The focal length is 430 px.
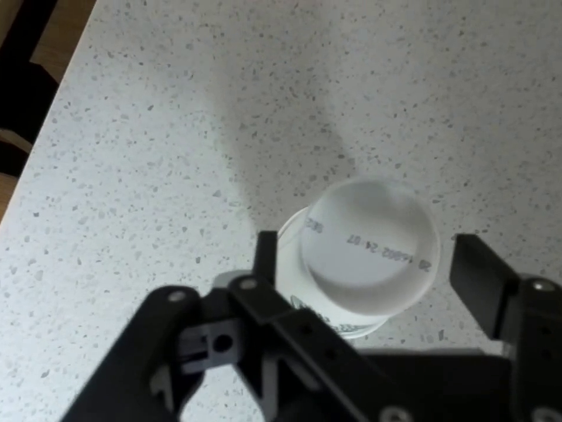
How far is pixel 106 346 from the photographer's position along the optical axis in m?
0.236

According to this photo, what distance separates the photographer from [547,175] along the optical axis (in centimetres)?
26.0

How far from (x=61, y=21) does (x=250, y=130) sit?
131.2cm

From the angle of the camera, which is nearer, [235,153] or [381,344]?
[381,344]

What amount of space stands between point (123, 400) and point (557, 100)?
0.300 m

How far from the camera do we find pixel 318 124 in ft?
0.876

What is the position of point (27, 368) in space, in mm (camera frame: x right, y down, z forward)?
(-137, 85, 233)

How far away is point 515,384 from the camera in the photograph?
7.6 centimetres

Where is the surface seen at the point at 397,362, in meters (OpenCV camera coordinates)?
(0.025, 0.033, 0.093)

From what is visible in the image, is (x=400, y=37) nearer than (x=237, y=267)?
No

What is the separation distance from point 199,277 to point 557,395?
0.644 feet

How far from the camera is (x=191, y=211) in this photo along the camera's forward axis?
0.254 m

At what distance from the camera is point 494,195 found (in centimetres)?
25.7

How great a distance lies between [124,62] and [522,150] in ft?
0.838

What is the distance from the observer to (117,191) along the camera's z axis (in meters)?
0.256

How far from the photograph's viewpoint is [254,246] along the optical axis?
24.9 cm

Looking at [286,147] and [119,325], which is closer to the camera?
[119,325]

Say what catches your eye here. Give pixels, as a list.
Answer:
- coffee cup [367, 257]
